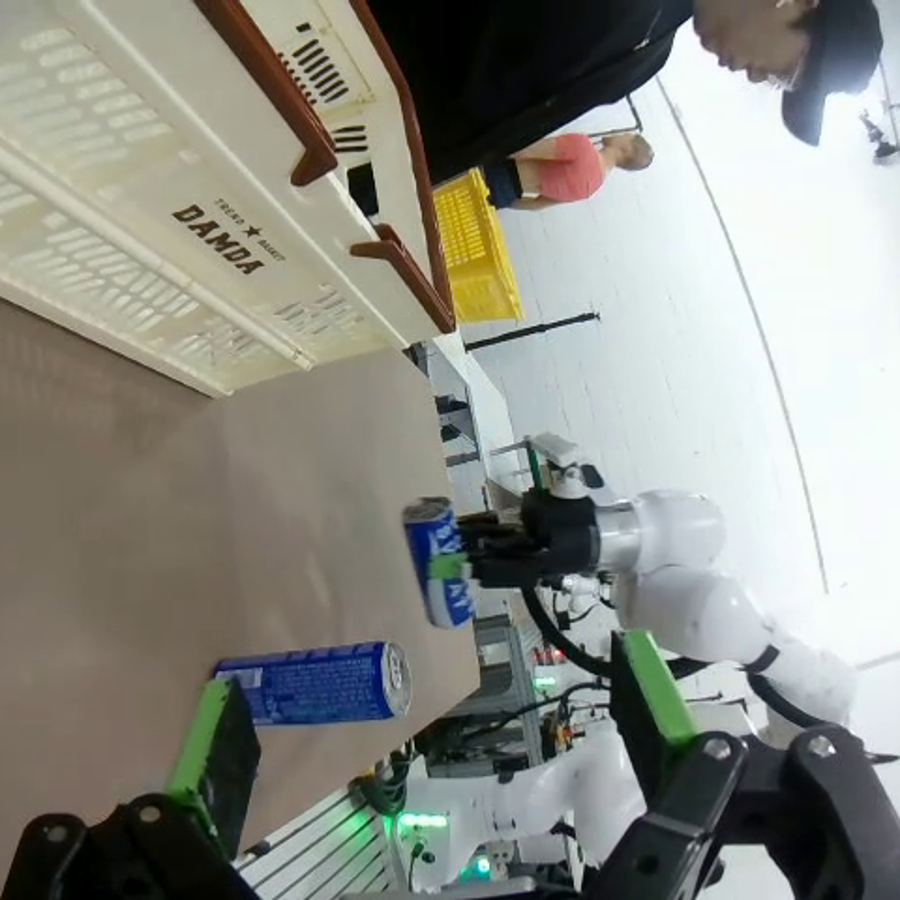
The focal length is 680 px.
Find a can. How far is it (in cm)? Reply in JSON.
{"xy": [357, 683], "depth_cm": 41.0}
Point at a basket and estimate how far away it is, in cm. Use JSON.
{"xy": [486, 295], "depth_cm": 149.7}
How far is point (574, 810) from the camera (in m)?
0.915
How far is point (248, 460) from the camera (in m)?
0.574
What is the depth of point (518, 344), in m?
4.127
